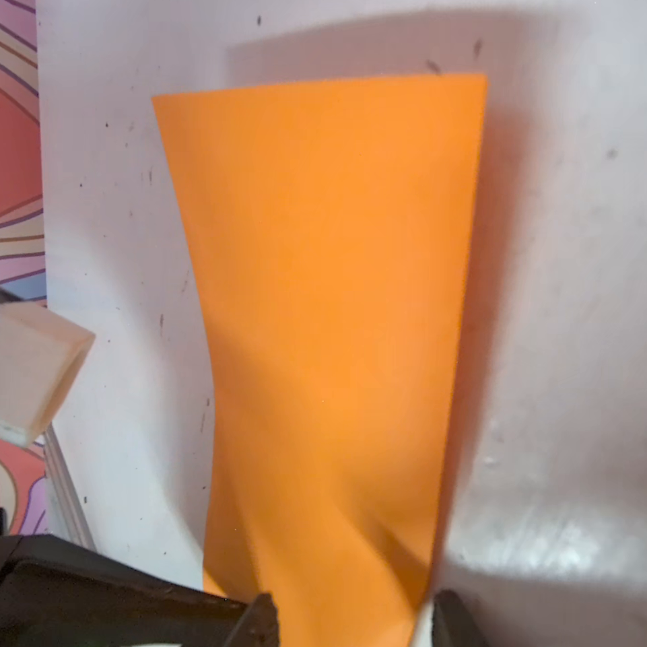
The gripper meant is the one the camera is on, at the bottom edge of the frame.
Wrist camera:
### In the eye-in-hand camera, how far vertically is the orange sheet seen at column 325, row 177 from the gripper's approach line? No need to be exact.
3 inches up

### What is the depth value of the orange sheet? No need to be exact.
roughly 4 inches

